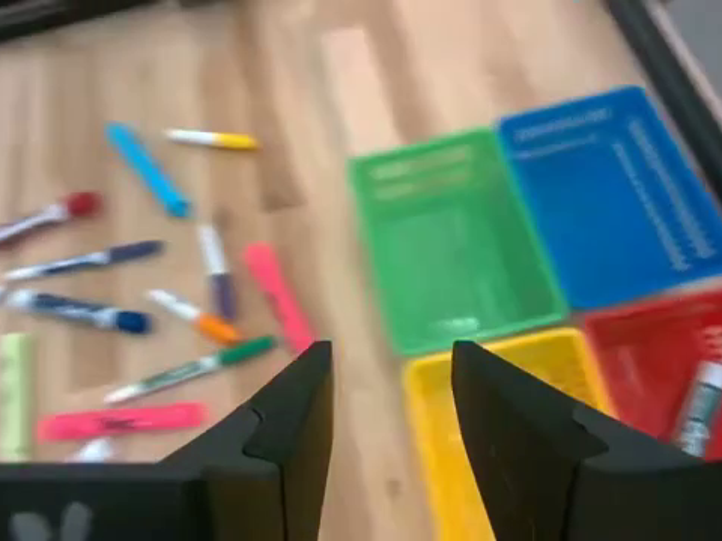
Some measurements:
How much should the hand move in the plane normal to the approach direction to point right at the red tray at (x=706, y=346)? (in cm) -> Shift 24.3 cm right and 11.3 cm down.
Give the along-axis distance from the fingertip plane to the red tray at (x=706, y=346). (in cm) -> About 20.5 cm.
